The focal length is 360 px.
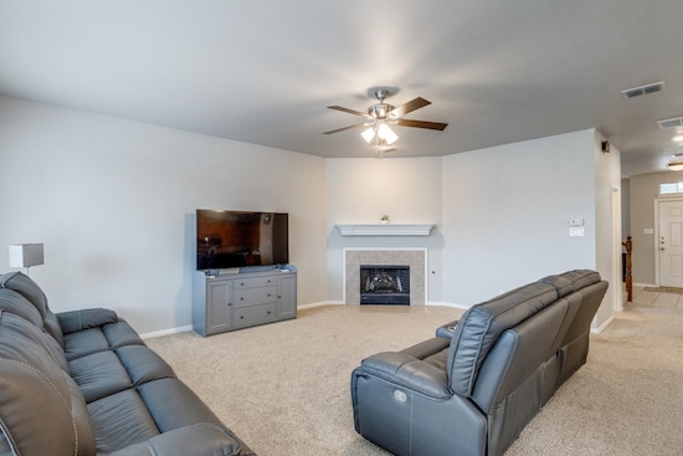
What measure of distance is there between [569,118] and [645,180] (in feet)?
19.0

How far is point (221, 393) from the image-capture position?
2919 millimetres

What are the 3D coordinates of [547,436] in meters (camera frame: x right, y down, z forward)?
(1.32, 1.34, 2.34)

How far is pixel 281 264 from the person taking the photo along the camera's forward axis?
17.5ft

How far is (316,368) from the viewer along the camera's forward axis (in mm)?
3428

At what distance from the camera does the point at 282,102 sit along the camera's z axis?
3589 mm

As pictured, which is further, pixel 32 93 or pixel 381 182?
pixel 381 182

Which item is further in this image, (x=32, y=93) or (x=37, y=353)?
(x=32, y=93)

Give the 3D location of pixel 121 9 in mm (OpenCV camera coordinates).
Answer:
(-1302, -1290, 2072)

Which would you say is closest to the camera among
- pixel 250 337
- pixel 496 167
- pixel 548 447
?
pixel 548 447

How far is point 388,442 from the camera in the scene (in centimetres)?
212

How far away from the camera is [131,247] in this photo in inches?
165

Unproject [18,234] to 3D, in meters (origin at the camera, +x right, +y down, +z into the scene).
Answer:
(-3.20, 0.06, 3.49)

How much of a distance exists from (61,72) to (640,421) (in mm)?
5118

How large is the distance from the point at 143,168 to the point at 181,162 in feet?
1.54

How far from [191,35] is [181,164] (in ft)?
8.22

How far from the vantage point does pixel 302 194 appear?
5.91 m

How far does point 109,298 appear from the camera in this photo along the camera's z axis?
404 cm

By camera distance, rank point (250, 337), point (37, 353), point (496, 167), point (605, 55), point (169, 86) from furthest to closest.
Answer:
point (496, 167) > point (250, 337) > point (169, 86) > point (605, 55) > point (37, 353)

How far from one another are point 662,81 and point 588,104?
0.64 m

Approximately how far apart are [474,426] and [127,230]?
13.4ft

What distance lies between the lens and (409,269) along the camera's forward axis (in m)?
6.22

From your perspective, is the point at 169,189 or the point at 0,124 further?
the point at 169,189
